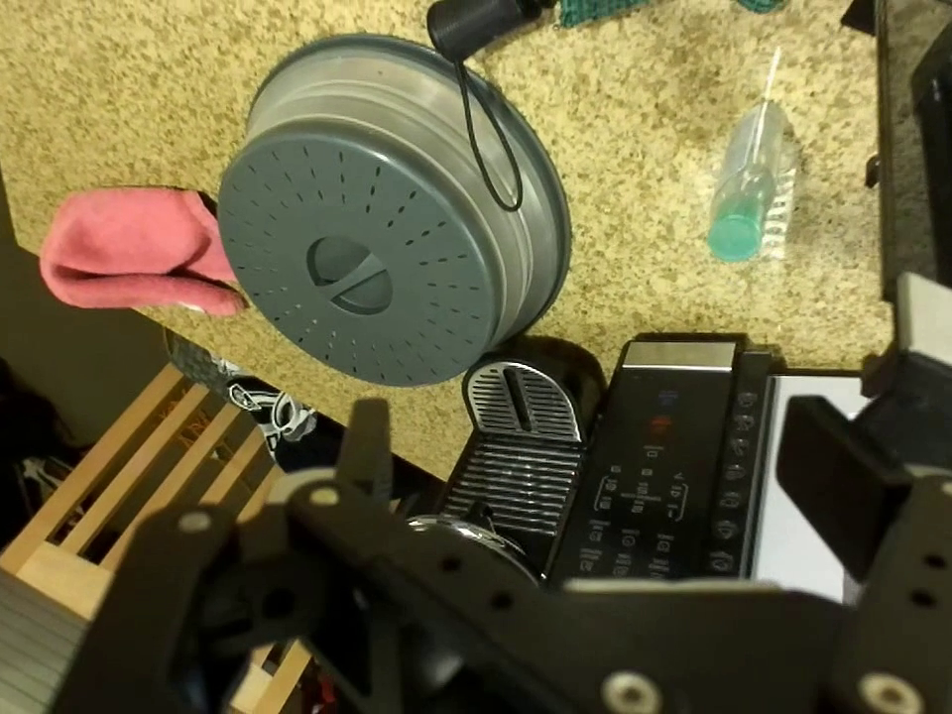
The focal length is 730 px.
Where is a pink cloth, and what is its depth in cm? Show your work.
Position in the image: (132, 246)
Edge pixels: (140, 305), (147, 187)
Span in the image = sqrt((147 - 140)^2 + (305 - 187)^2) = 118 px
Actual span: about 11.0 cm
Depth = focal length * actual span / span in the image = 730 * 11.0 / 118 = 68.1 cm
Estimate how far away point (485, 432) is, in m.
0.596
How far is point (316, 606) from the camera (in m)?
0.116
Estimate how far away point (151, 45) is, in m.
0.536
